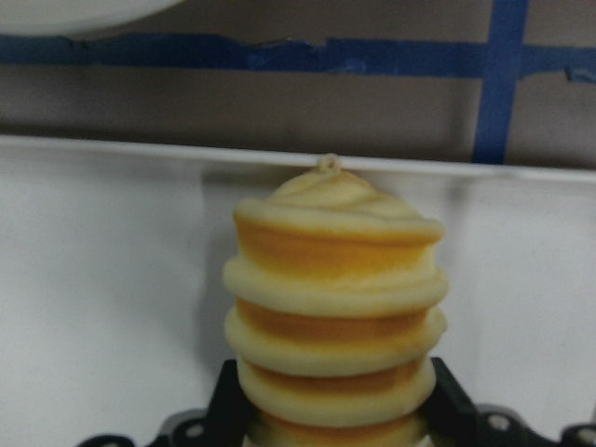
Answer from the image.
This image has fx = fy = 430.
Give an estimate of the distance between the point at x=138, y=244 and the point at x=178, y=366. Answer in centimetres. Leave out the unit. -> 5.0
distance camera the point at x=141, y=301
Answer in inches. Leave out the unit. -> 6.2
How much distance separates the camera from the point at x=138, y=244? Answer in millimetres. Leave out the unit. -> 150
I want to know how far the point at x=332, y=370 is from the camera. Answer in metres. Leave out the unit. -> 0.111
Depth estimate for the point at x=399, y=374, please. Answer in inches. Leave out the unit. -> 4.6
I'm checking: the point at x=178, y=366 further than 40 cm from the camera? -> No.
